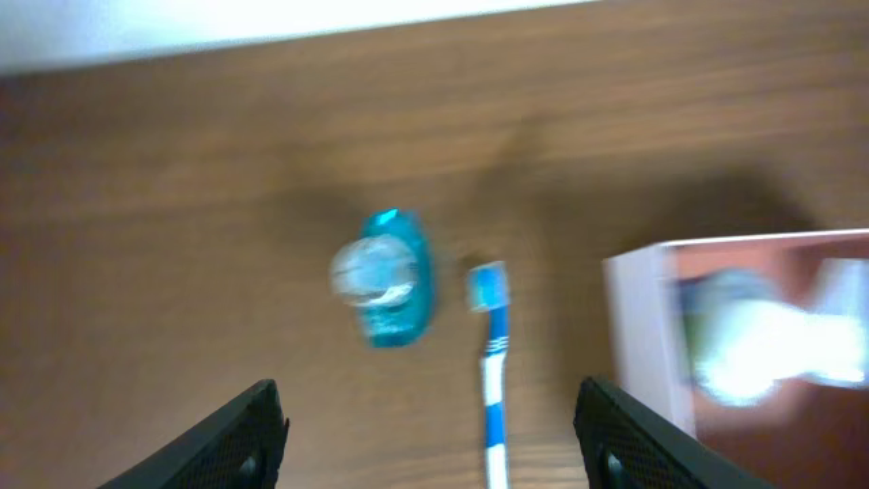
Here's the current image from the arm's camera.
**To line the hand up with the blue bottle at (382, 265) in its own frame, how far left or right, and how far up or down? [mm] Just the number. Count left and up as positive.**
[24, -25]

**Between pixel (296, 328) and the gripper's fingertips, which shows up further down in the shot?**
the gripper's fingertips

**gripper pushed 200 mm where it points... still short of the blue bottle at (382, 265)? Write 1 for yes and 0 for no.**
0

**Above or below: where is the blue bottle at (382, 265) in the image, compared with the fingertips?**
above

